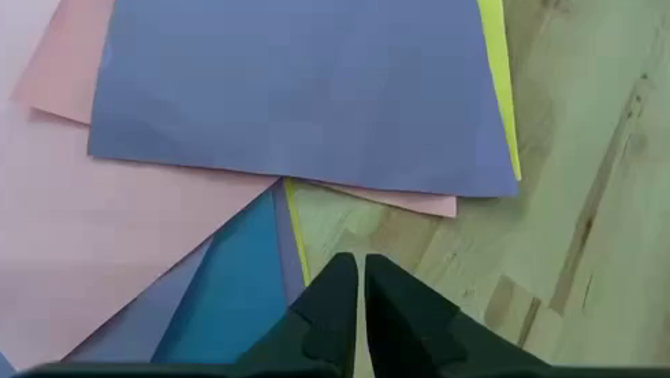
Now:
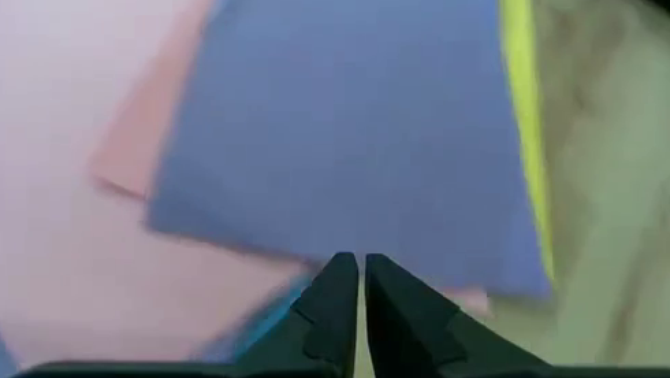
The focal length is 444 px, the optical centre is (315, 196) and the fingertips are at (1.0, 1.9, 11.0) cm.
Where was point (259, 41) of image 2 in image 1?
out of view
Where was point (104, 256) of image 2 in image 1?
[45, 188]
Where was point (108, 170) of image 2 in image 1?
[39, 99]
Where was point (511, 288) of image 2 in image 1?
[480, 194]
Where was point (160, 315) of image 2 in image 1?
[115, 243]
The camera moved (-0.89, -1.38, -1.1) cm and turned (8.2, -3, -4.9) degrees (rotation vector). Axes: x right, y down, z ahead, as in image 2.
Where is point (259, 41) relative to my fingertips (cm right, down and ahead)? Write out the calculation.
Same point in image 1: out of view, so can't triangulate
Depth by eye ~ 31.1 cm
Right of the camera = (x - centre x) * depth / focal length = (259 - 315) * 31.1 / 444 = -3.9 cm
Down from the camera = (y - centre y) * depth / focal length = (41 - 196) * 31.1 / 444 = -10.9 cm
From the fingertips = (right, down, depth) - fingertips = (-3.9, -10.9, 31.1) - (1.0, 1.9, 11.0) = (-4.9, -12.8, 20.1) cm
If I closed now, would that point be between the fingertips? no
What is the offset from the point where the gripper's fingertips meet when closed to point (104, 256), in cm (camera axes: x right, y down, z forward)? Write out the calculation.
Same point in image 1: (45, 188)
Lens distortion: small
Corrected for the turn = (45, 188) rotated by (-8.2, 3, 4.9) degrees = (74, 229)
Disparity in x = 74 - 104 = -30 px
Pixels from centre = 74 - 315 = -241 px
Depth = (focal length * move right - pixels from centre * move ahead) / disparity = (444 * (-0.89) - (-241) * (-1.1)) / (-30) = (-395.16 - 265.1) / (-30) = -660.26 / (-30) = 22.0 cm
Right of the camera = (x - centre x) * depth / focal length = (104 - 315) * 22.0 / 444 = -10.5 cm
Down from the camera = (y - centre y) * depth / focal length = (256 - 196) * 22.0 / 444 = 3.0 cm
From the fingertips = (right, down, depth) - fingertips = (-10.5, 3.0, 22.0) - (1.0, 1.9, 11.0) = (-11.5, 1.1, 11.0) cm
If I closed now, would that point be between the fingertips? no
